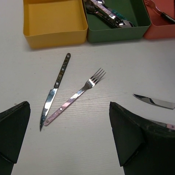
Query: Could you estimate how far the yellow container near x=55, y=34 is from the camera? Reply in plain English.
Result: Roughly 39 cm.
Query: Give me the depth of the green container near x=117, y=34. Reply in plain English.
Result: I'd estimate 43 cm.
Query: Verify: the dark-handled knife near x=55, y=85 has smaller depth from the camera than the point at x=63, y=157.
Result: No
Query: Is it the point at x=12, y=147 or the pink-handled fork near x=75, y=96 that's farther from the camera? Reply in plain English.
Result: The pink-handled fork near x=75, y=96, it's more distant.
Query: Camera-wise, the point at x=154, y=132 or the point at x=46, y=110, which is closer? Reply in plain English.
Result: It's the point at x=154, y=132.
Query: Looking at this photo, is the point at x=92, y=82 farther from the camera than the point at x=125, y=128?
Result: Yes
